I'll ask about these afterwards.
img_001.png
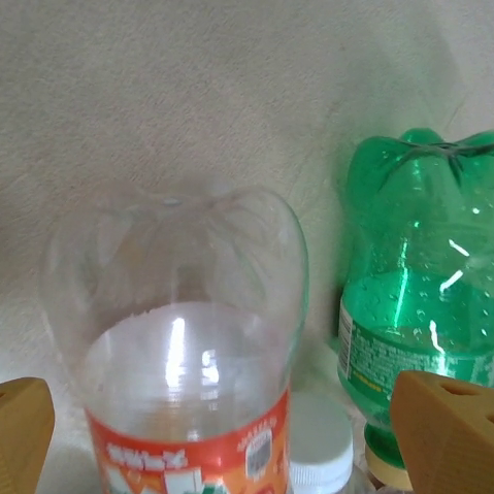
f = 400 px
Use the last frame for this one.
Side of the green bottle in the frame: right.
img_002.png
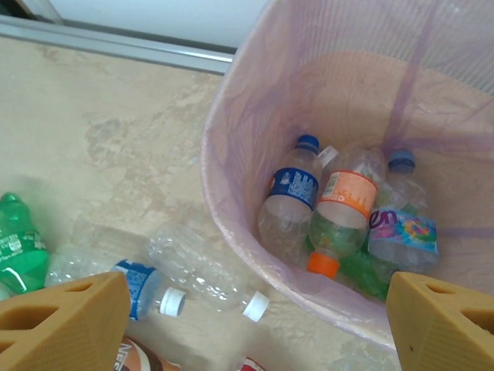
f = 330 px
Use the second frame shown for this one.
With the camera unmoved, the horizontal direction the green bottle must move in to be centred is right.
